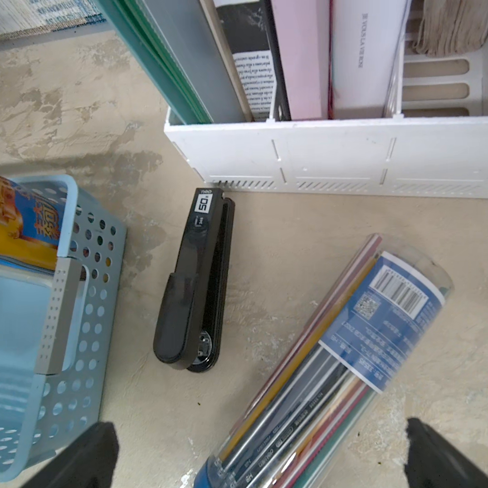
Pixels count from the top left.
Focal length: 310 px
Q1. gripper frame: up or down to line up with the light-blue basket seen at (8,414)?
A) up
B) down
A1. B) down

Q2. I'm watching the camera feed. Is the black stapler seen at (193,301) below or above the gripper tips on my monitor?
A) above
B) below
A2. A) above

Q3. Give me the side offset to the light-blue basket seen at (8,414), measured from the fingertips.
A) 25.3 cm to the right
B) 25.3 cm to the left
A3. B) 25.3 cm to the left

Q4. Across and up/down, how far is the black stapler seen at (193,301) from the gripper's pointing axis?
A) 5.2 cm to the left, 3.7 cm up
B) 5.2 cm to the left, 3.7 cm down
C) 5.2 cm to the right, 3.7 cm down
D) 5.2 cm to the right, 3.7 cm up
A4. B) 5.2 cm to the left, 3.7 cm down

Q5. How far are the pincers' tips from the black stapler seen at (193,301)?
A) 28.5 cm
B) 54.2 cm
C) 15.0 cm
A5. C) 15.0 cm

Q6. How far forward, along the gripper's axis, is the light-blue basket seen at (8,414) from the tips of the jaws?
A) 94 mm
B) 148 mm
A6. B) 148 mm

